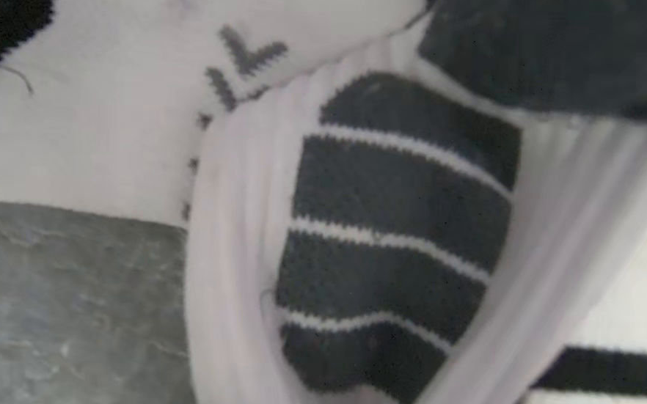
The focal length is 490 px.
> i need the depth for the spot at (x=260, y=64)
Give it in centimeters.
9.9
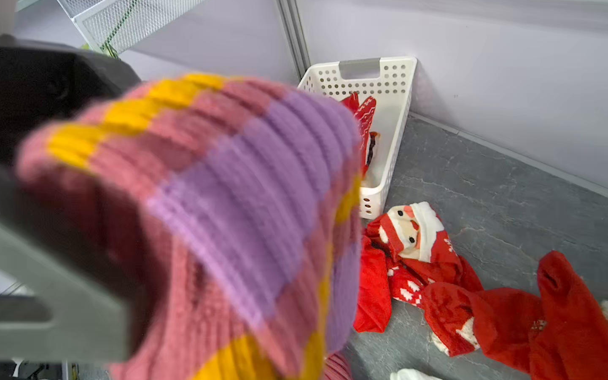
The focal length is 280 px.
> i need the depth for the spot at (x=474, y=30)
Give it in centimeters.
40.9
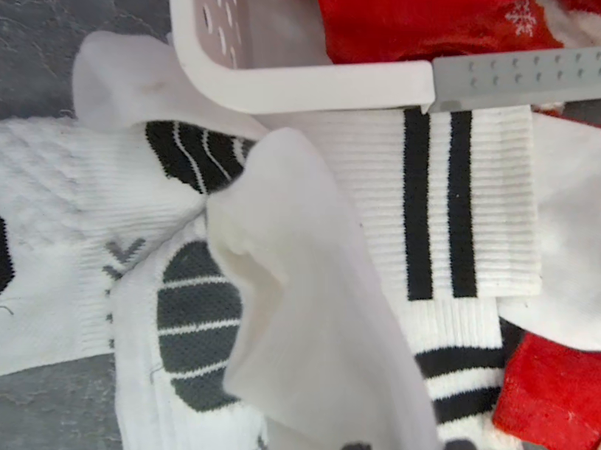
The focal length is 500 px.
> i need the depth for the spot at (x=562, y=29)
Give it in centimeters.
19.4
